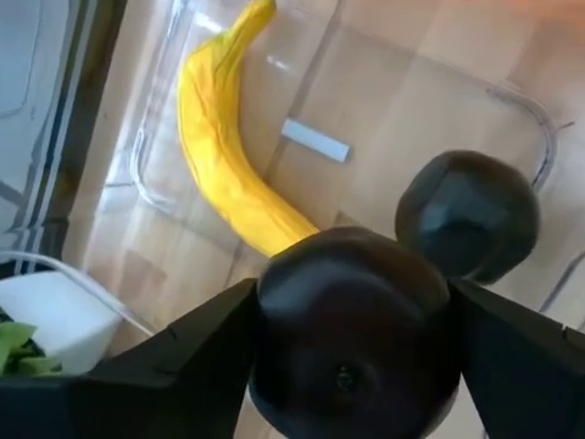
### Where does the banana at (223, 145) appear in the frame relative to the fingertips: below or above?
above

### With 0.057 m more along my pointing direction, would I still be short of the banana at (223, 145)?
yes

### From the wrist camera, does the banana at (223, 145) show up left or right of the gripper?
left

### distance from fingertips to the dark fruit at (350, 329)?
25 mm

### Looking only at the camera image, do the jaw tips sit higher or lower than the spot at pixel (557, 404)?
higher

